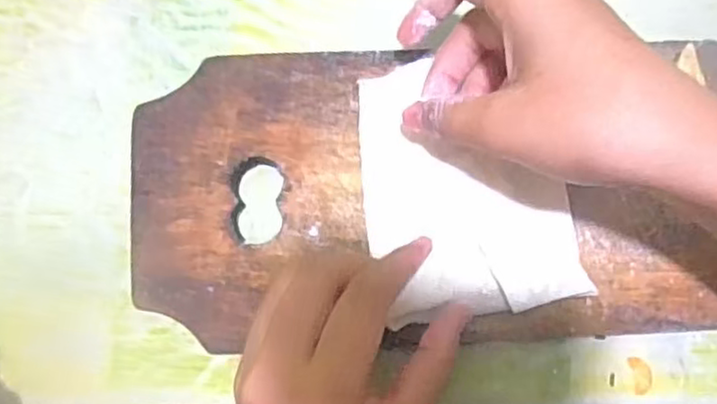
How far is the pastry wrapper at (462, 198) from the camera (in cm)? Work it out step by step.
Opposite edges: (425, 57), (493, 313)
Physical size ≈ 12.0 cm
Apparent size = √((493 - 425)² + (313 - 57)²) = 265 px
Focal length ≈ 690 px
Depth = focal length × physical size / apparent size = 690 × 12.0 / 265 = 31.2 cm
